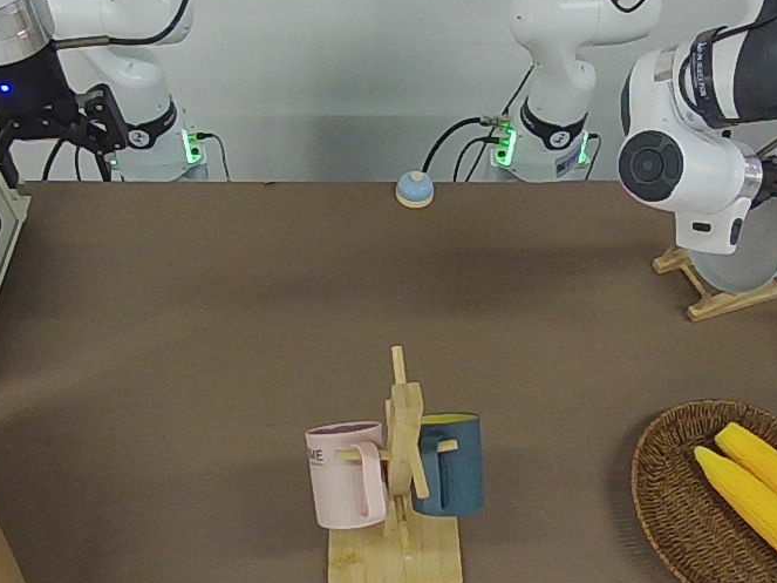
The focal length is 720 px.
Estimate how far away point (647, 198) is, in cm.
74.7
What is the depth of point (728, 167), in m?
0.76
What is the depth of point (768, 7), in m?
0.68
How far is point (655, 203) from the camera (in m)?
0.75
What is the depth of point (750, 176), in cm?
79.3
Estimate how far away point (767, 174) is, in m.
0.84
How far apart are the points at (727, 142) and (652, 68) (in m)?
0.12
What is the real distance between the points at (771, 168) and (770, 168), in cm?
0.5
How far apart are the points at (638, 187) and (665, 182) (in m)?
0.03
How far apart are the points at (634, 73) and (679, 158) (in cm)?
12.6
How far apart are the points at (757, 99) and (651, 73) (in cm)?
11.2
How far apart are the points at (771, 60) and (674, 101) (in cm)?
9.5
